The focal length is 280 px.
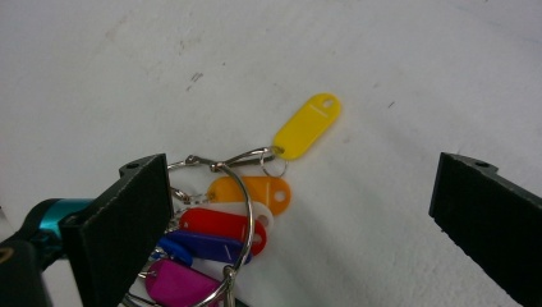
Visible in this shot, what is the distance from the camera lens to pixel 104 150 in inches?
7.53

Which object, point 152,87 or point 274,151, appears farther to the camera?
point 152,87

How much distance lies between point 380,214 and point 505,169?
0.06 meters

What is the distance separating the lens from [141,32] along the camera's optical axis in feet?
0.71

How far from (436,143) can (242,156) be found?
10.7cm

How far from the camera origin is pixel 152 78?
0.20 metres

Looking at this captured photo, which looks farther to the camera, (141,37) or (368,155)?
(141,37)

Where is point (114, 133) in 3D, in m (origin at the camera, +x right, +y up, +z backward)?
(-0.109, 0.014, -0.194)

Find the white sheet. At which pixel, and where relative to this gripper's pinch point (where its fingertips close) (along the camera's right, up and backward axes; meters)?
(395, 77), offset (0.064, 0.051, -0.050)

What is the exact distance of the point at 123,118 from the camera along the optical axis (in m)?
0.20

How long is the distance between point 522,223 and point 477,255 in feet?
0.06

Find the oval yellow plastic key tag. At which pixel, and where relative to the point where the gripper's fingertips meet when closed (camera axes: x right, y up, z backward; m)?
(307,127), offset (0.013, 0.022, -0.051)

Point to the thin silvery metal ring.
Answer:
(237, 192)

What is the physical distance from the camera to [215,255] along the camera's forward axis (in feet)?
0.49

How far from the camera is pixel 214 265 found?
0.15m

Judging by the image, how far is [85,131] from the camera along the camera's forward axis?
0.20 m

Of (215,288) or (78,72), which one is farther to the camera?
(78,72)

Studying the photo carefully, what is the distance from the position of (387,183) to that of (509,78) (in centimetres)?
8.7

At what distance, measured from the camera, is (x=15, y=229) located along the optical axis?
0.19 m

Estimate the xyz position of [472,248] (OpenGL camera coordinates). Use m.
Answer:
(0.058, -0.027, -0.079)
